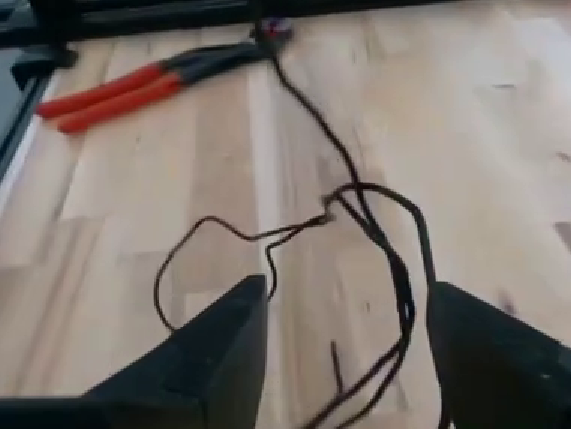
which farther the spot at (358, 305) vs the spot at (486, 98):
the spot at (486, 98)
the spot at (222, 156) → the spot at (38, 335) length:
16.7 centimetres
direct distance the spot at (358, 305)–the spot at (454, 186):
11.4 centimetres
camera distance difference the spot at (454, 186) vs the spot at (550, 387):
25.6 centimetres
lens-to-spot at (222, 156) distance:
35.8 centimetres
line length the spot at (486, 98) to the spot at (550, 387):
36.8 centimetres
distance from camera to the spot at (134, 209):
32.6 centimetres
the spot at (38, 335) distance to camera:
26.3 centimetres
